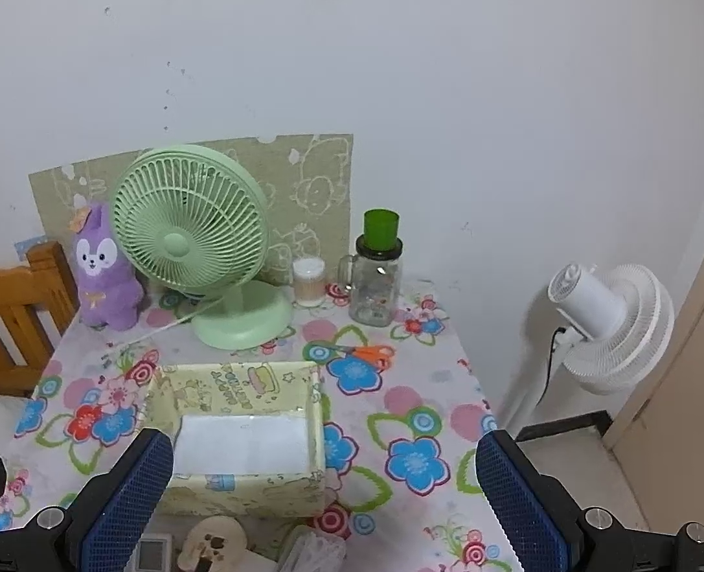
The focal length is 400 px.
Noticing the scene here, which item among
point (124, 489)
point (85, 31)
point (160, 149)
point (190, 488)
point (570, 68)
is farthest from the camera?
point (570, 68)

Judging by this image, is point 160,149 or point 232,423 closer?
point 160,149

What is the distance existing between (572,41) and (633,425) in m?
1.24

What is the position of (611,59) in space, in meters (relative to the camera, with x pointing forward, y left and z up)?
(0.577, -0.522, 0.464)

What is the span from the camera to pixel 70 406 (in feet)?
1.56

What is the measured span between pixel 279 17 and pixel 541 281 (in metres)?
0.76

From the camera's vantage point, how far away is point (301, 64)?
54.9cm

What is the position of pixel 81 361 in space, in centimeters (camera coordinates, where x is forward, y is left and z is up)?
(55.6, 45.8, -11.9)

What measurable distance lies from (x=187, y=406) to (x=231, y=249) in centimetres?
21.0

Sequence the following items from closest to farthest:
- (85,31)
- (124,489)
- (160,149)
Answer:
(124,489) → (160,149) → (85,31)

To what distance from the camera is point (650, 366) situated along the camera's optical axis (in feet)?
1.95

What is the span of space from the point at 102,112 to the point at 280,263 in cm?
43.4

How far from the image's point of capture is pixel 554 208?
0.75m

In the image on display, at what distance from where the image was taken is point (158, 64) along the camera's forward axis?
0.50 metres

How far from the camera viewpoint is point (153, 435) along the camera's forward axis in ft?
0.32

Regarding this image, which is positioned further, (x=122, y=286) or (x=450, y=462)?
(x=122, y=286)

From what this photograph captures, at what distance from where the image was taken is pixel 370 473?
43.7 cm

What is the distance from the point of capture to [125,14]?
44.0 cm

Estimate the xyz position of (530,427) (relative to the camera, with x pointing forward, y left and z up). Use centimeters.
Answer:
(127.9, -65.5, -49.6)

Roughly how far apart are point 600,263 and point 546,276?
0.17 metres

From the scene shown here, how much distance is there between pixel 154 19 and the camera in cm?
45.8

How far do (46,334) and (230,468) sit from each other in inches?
25.69

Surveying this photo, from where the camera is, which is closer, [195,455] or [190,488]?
[190,488]
